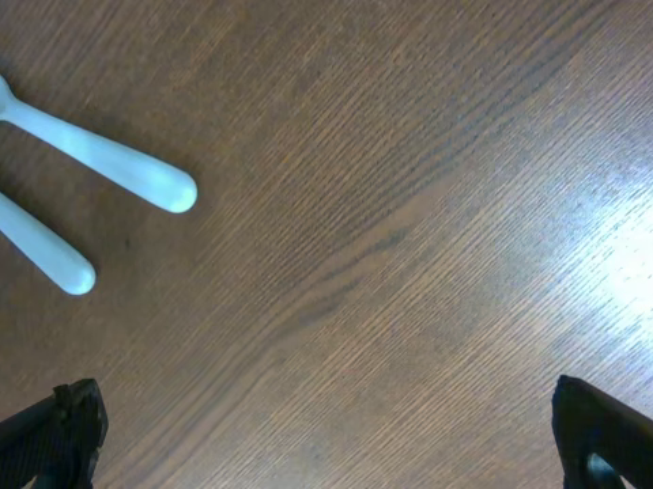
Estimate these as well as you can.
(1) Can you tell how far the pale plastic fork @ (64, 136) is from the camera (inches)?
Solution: The pale plastic fork @ (64, 136) sits about 8.7 in away.
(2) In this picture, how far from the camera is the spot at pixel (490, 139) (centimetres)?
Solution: The camera is 21.8 cm from the spot at pixel (490, 139).
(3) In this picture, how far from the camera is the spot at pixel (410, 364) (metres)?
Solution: Close to 0.243 m.
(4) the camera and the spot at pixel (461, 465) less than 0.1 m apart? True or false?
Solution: False
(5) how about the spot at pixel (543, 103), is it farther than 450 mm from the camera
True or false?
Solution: False
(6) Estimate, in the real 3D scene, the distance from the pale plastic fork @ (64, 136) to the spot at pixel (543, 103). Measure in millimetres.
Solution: roughly 238 mm
